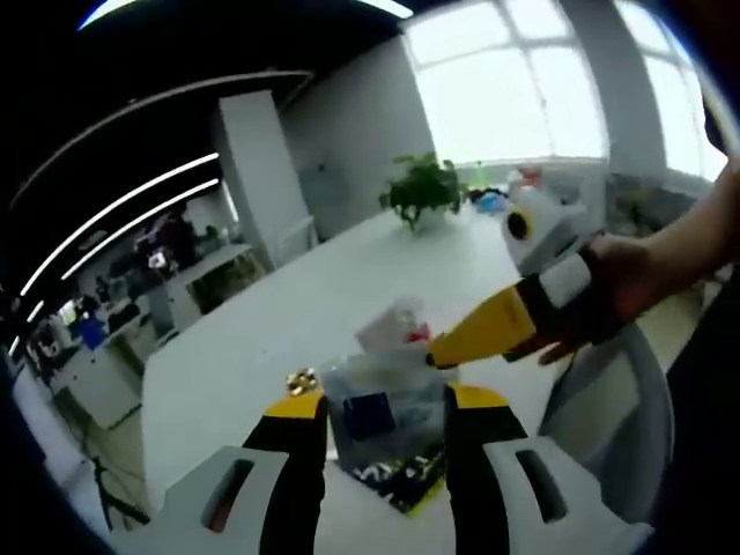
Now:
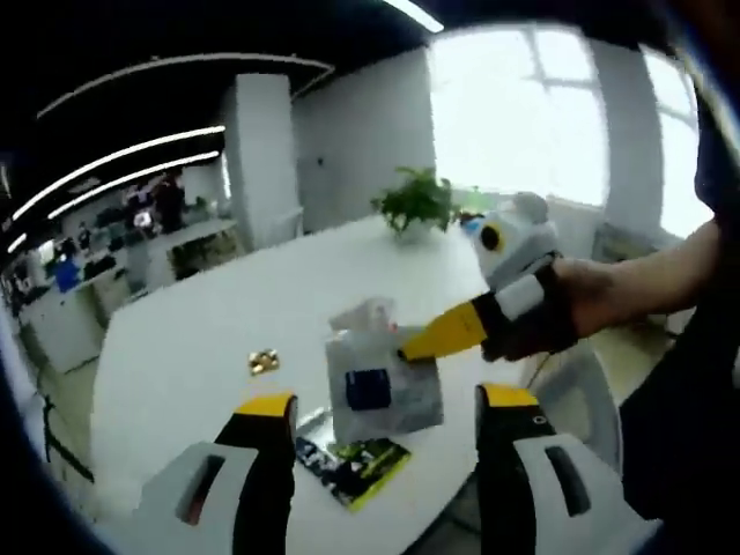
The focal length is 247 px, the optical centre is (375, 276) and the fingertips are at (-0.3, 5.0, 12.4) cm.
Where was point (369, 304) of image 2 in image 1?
[395, 310]
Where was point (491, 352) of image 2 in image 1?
[525, 347]
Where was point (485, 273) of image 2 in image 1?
[515, 261]
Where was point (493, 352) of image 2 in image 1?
[527, 347]
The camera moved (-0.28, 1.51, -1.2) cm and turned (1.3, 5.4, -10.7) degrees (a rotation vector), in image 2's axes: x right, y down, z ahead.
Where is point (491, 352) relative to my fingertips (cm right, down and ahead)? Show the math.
In image 1: (525, 347)
Lens distortion: too large to triangulate
Estimated depth: about 15.7 cm
Right of the camera: about 8.4 cm
Down from the camera: about 5.4 cm
Offset = (right, down, depth) - fingertips = (8.4, 5.4, 15.7) - (-0.3, 5.0, 12.4) = (8.7, 0.4, 3.3) cm
Between the fingers? no
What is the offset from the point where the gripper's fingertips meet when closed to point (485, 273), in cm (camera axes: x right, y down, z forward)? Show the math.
In image 1: (515, 261)
Lens distortion: too large to triangulate
Estimated depth: about 22.4 cm
Right of the camera: about 10.7 cm
Down from the camera: about -0.3 cm
Offset = (right, down, depth) - fingertips = (10.7, -0.3, 22.4) - (-0.3, 5.0, 12.4) = (11.0, -5.3, 10.0) cm
Between the fingers? no
